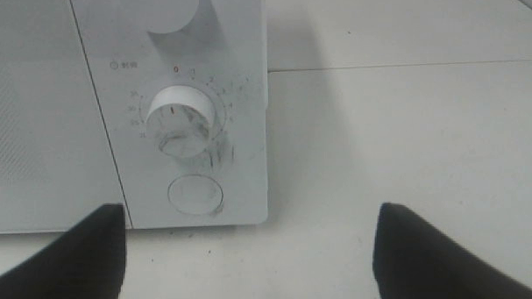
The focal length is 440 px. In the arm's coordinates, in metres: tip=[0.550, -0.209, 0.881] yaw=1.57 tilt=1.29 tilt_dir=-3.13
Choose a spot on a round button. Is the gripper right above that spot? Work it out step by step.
Round button: at (195, 195)
Spot straight below the gripper: below the picture
Offset right in the picture ≈ -0.036 m
Offset up in the picture ≈ 0.122 m
Picture right, in the arm's axes = (cos(yaw), sin(yaw)) = (cos(1.57), sin(1.57)) = (0.001, 1.000)
Picture up, in the arm's axes = (-sin(yaw), cos(yaw)) = (-1.000, 0.001)
Move = offset right × picture right + offset up × picture up = -0.036 × (0.001, 1.000) + 0.122 × (-1.000, 0.001) = (-0.122, -0.036) m
Target = tip + move = (0.550, -0.209) + (-0.122, -0.036) = (0.428, -0.245) m
Length of the move = √((-0.122)² + (-0.036)²) = 0.127 m
Lined up (within 0.02 m)? 0.127 ≥ 0.02, so no
